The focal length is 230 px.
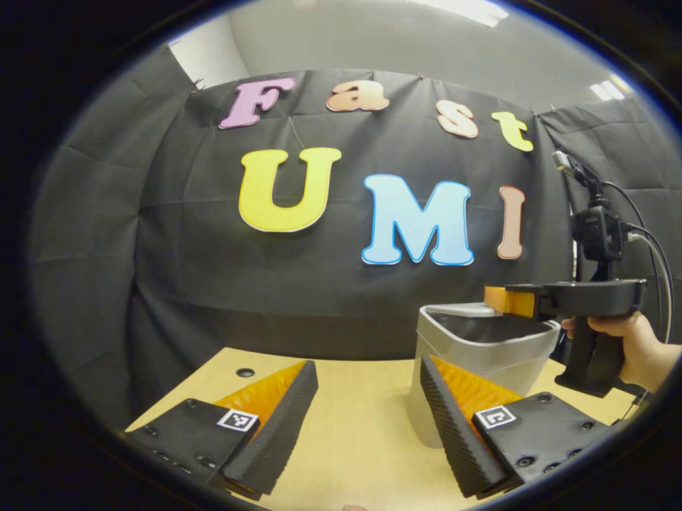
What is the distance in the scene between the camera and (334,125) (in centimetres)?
72.4

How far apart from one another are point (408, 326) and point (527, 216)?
74.3cm

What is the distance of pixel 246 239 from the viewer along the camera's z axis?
2.308 feet

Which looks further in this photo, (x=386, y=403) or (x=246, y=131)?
(x=246, y=131)

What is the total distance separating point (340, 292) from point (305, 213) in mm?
308

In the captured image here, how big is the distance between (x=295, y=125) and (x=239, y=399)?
901 mm

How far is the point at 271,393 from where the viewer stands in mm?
93

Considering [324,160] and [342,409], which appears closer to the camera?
[342,409]

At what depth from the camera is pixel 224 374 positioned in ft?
1.67

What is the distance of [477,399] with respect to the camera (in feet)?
0.23

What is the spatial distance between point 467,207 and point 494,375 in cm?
64.3

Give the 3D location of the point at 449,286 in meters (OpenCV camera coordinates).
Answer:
(0.365, 0.118, 0.699)

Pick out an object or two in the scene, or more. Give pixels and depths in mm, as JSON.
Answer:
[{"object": "light wooden desktop", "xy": [352, 426], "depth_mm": 345}, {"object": "black cloth wall", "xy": [196, 248], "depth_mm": 691}]

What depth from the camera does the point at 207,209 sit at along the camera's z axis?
693 mm

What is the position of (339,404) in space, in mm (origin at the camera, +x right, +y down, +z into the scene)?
(-15, 400, 433)

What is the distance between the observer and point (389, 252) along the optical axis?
70.5cm

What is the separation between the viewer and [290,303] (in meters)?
0.71
